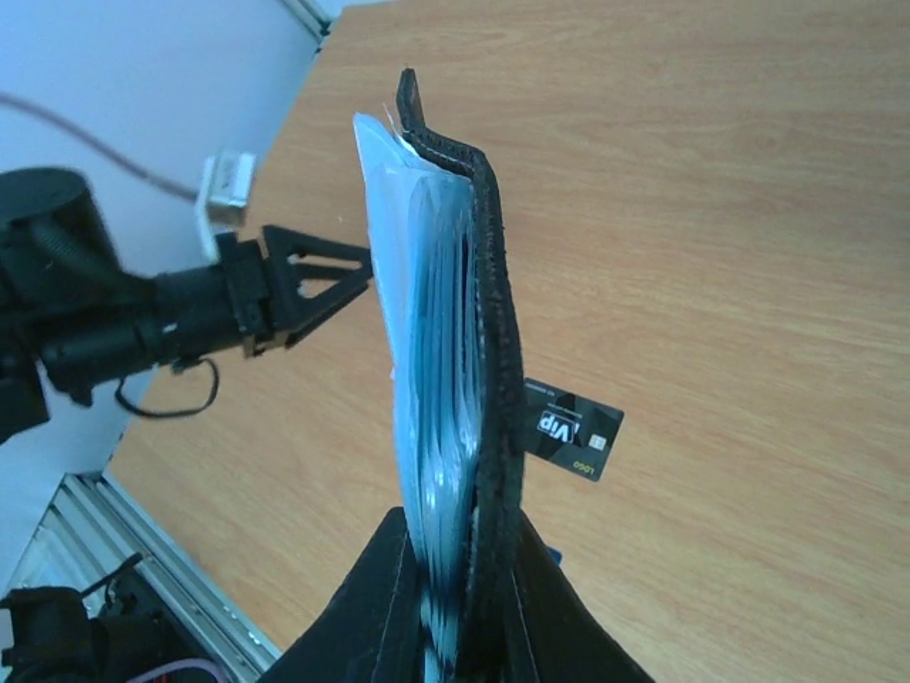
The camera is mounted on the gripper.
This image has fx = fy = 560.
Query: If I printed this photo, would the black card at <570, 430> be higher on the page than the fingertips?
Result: yes
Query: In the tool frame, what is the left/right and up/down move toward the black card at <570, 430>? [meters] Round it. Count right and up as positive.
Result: [+0.09, -0.17]
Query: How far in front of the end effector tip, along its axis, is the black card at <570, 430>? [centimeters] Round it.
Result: 27
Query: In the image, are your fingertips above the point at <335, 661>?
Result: yes
